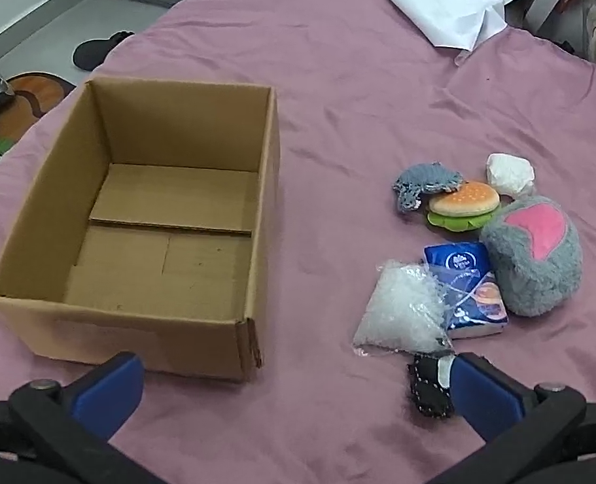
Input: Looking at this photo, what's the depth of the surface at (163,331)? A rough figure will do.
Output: 10 inches
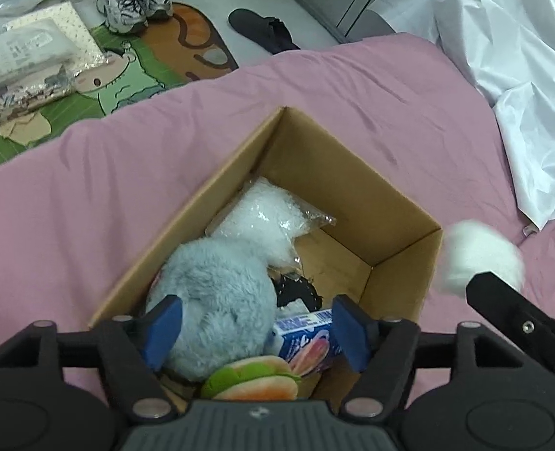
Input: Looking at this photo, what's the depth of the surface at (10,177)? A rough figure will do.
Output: 9 inches
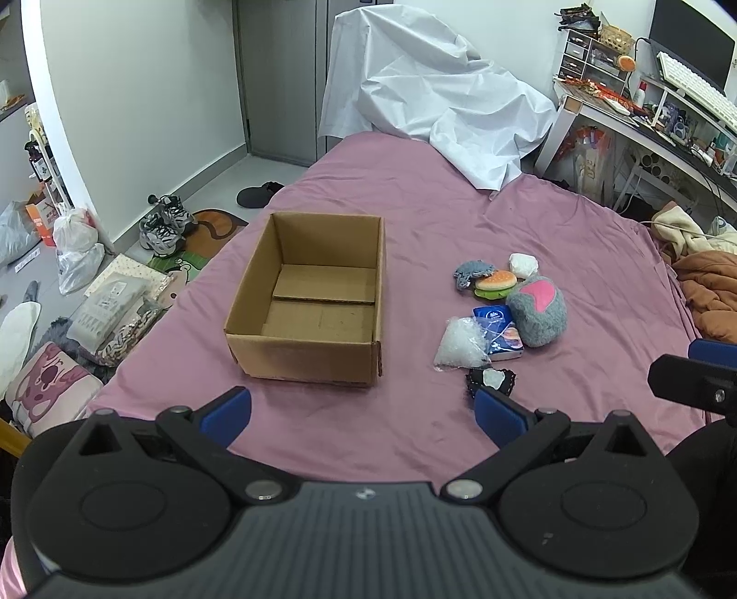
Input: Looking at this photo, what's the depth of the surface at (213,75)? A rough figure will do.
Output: 47 inches
